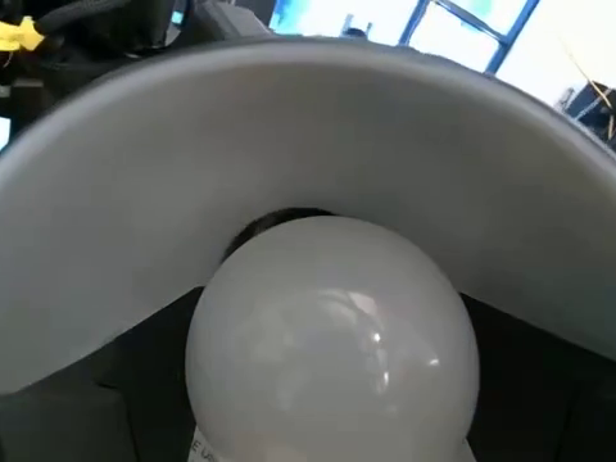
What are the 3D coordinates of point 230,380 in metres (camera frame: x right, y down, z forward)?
(-0.013, 0.025, 0.069)

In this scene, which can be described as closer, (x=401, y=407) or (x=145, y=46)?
(x=401, y=407)

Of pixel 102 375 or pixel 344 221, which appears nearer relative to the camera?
pixel 102 375

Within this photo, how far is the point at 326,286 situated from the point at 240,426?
2.8 cm

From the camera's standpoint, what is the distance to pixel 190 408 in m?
0.083

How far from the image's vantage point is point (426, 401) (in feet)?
0.226

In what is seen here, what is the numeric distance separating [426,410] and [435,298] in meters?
0.019

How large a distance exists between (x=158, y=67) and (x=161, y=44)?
163 mm

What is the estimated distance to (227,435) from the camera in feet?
0.230

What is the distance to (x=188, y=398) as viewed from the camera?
0.265ft

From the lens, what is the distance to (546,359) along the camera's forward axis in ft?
0.221

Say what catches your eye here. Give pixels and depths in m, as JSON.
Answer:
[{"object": "white lightbulb", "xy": [334, 340], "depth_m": 0.069}]

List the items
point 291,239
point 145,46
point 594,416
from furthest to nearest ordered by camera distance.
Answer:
1. point 145,46
2. point 291,239
3. point 594,416

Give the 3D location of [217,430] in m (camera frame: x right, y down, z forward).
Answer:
(-0.016, 0.035, 0.071)

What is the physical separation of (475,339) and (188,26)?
187 millimetres

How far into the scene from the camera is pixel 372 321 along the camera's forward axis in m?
0.069

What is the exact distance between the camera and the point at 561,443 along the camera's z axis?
0.062 meters

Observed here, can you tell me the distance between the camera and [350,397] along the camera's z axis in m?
0.067
